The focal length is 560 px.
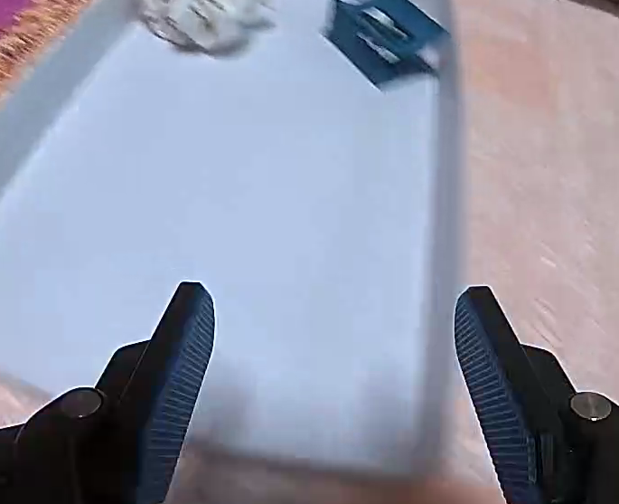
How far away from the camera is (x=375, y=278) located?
0.780 feet

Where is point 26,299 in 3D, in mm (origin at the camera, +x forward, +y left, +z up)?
(207, 115, -23)

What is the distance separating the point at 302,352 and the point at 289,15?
0.241 m

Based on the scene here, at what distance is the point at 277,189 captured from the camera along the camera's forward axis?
0.257 metres

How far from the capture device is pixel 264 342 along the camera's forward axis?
0.213m

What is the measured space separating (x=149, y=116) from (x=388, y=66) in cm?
13.9

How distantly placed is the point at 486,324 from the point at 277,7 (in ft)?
1.030

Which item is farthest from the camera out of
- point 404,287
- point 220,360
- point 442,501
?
point 404,287

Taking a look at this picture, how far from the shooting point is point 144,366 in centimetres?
9.7

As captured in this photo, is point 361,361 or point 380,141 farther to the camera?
point 380,141

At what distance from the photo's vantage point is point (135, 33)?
1.045 ft

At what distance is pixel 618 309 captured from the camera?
24.1 centimetres

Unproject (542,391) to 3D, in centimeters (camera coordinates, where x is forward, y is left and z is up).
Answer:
(8.3, -3.7, -2.4)

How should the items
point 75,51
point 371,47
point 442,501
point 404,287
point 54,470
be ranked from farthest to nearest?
point 371,47
point 75,51
point 404,287
point 442,501
point 54,470

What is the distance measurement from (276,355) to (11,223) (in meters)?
0.133

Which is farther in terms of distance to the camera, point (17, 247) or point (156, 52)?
point (156, 52)

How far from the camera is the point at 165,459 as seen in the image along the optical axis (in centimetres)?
9.0

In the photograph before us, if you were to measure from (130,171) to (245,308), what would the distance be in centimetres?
8.9

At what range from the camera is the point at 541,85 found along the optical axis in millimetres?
347

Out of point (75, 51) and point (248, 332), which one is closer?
point (248, 332)

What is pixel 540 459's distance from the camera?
71mm

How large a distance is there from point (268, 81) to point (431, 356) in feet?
0.580

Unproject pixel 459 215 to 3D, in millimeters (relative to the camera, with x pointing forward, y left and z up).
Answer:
(265, -73, 17)
